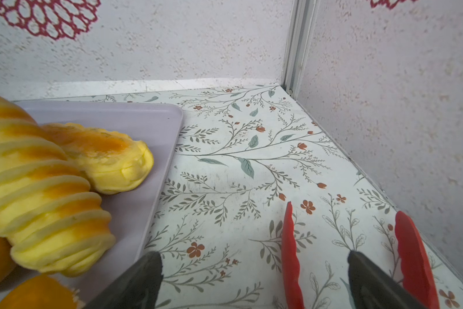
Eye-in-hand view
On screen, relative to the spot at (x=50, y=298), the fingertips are higher.
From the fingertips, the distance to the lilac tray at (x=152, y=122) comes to 0.29 m.
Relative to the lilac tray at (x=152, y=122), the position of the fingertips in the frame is lower.
